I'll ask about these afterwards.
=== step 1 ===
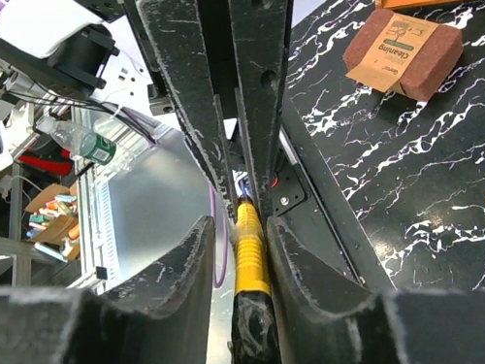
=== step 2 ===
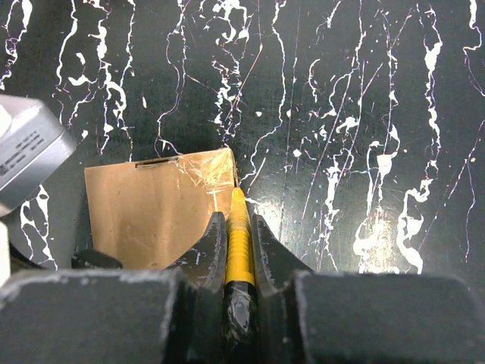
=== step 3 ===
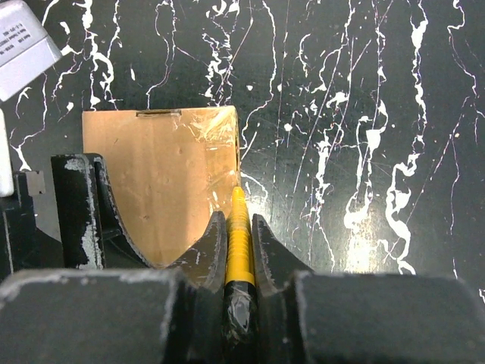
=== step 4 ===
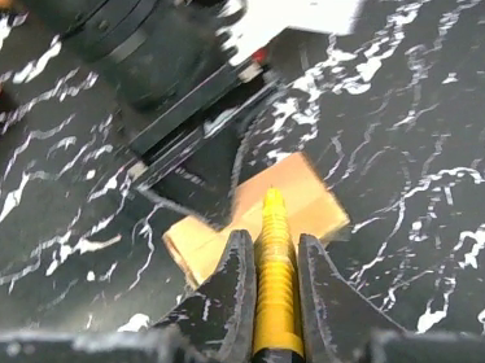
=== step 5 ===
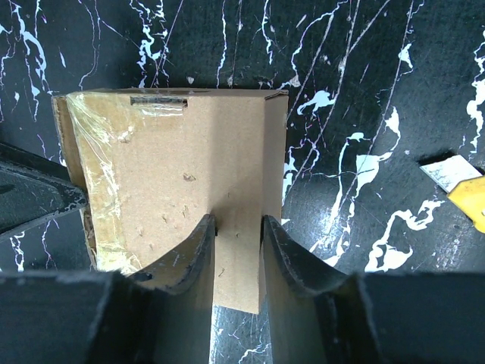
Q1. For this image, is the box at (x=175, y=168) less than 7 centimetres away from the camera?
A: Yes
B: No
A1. B: No

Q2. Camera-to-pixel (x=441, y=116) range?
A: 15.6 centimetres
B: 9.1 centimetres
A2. A: 15.6 centimetres

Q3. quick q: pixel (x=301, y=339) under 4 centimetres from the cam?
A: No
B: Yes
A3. A: No

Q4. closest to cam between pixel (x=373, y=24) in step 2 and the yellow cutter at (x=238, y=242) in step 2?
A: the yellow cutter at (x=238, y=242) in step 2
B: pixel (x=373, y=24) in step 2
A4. A: the yellow cutter at (x=238, y=242) in step 2

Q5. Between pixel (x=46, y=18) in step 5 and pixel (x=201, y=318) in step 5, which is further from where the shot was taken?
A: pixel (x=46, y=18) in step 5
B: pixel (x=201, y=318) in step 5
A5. A: pixel (x=46, y=18) in step 5

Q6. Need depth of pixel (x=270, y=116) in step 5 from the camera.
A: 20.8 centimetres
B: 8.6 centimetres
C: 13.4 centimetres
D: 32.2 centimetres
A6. C: 13.4 centimetres

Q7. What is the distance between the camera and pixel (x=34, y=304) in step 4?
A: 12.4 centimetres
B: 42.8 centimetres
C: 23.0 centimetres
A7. B: 42.8 centimetres

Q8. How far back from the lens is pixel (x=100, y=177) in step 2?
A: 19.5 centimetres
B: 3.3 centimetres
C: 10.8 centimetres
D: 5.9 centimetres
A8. A: 19.5 centimetres

